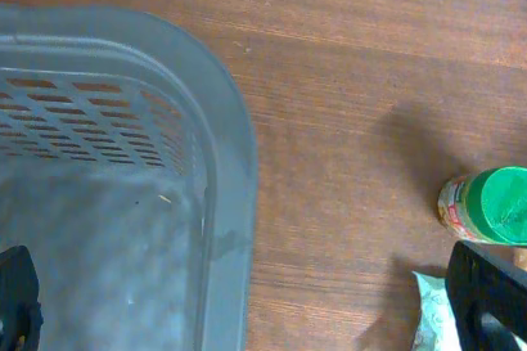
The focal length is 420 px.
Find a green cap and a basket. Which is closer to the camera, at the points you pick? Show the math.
Green cap: at (509, 197), depth: about 35.5 cm
Basket: at (41, 126), depth: about 30.0 cm
Compare the depths: 30.0 < 35.5
Answer: basket
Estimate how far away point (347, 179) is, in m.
0.443
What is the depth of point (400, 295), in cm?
41.5
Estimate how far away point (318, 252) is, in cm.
42.4
